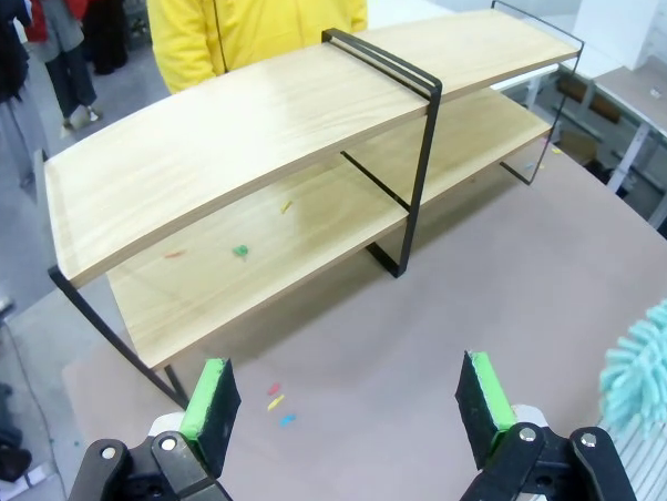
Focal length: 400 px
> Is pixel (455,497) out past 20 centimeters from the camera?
Yes.
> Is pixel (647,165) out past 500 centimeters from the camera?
No.
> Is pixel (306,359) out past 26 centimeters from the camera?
Yes.
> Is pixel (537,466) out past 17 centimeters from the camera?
No.
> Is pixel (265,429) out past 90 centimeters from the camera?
No.
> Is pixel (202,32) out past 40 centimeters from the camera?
Yes.
